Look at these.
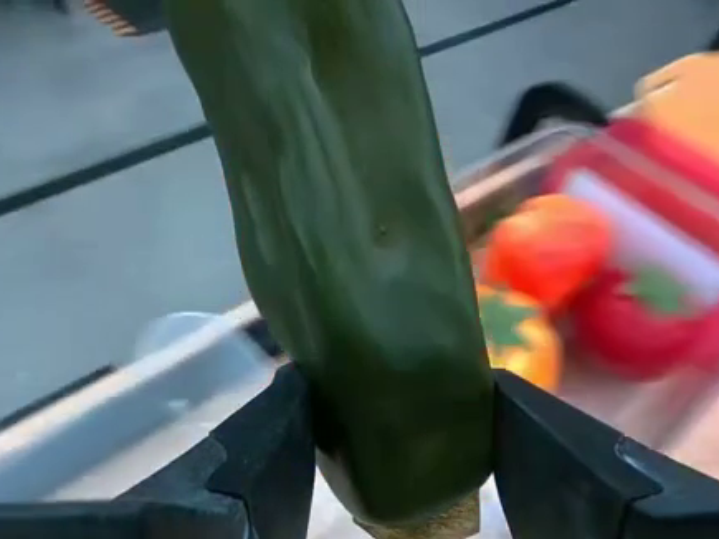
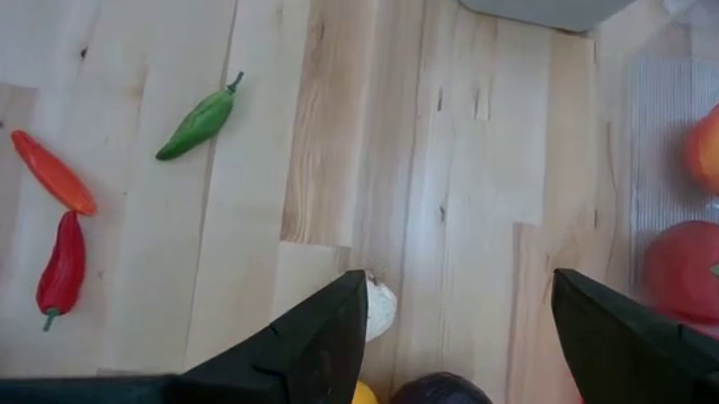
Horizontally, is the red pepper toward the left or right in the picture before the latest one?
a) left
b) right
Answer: b
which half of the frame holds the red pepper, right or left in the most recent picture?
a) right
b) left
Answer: b
